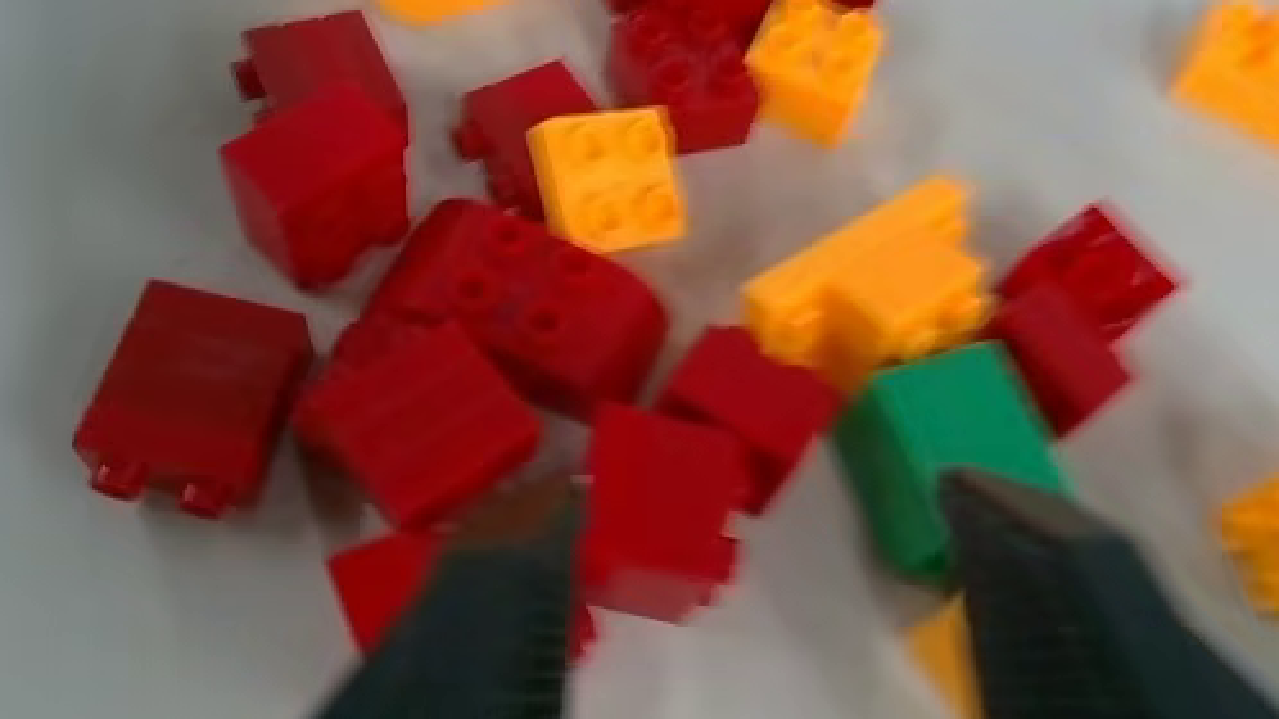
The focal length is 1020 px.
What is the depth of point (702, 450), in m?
0.191
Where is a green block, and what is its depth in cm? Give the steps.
Pixel: (954, 409)
Opposite edges: (861, 501), (1037, 418)
Size in the image = √((1037 − 861)² + (501 − 418)²) = 195 px
Real size ≈ 4.0 cm
Distance from the camera = focal length × real size ÷ size in the image = 1020 × 4.0 ÷ 195 = 20.9 cm
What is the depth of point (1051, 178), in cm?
27.1
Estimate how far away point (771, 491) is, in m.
0.207
